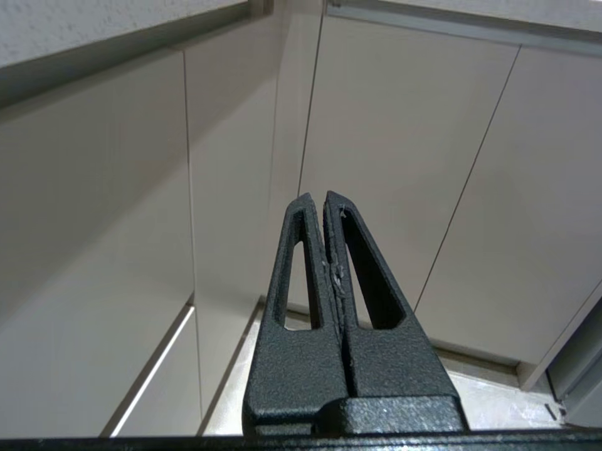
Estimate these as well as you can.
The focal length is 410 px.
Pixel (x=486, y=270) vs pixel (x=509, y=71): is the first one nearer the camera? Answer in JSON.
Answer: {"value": false}
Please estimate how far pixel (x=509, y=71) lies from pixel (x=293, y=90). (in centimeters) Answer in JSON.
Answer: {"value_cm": 35.3}
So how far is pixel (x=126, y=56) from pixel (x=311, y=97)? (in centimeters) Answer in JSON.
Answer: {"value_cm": 46.3}
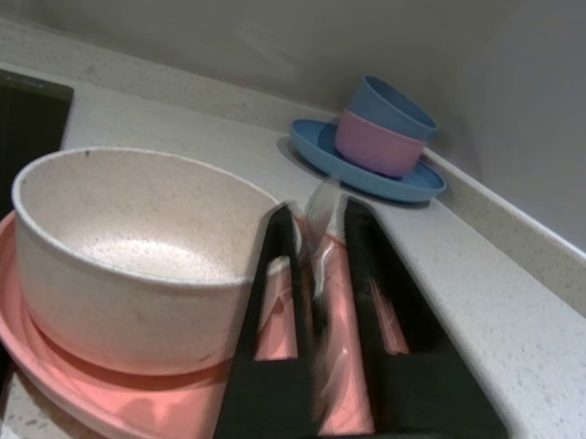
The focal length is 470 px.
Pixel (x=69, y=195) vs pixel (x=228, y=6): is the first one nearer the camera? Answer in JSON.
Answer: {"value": true}
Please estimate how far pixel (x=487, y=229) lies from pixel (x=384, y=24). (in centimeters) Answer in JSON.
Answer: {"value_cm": 31.6}
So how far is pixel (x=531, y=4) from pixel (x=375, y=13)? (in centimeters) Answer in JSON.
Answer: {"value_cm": 19.0}
